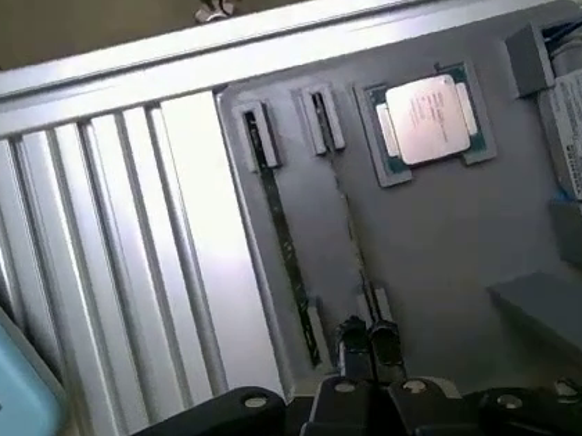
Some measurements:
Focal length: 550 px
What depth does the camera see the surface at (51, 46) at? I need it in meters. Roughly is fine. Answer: Around 1.16 m
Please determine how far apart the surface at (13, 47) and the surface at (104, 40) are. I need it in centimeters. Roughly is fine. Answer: Around 19 cm
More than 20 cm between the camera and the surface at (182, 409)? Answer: Yes
